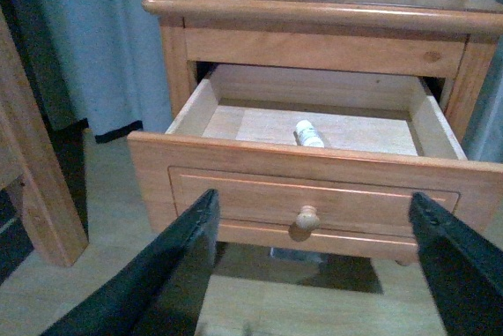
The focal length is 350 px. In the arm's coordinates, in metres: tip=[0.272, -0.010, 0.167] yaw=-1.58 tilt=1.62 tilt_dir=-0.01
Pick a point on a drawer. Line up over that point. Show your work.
Drawer: pixel (358, 190)
Going straight down, the gripper lands: below the picture
Offset right in the picture ≈ 0.077 m
Offset up in the picture ≈ 0.207 m
Picture right, in the arm's axes = (cos(yaw), sin(yaw)) = (cos(-1.58), sin(-1.58)) = (-0.009, -1.000)
Picture up, in the arm's axes = (-sin(yaw), cos(yaw)) = (1.000, -0.009)
Move = offset right × picture right + offset up × picture up = 0.077 × (-0.009, -1.000) + 0.207 × (1.000, -0.009) = (0.206, -0.079) m
Goal = tip + move = (0.272, -0.010) + (0.206, -0.079) = (0.478, -0.089) m
Length of the move = √(0.206² + (-0.079)²) = 0.221 m
Lined up to begin with (within 0.02 m)? 0.221 ≥ 0.02, so no
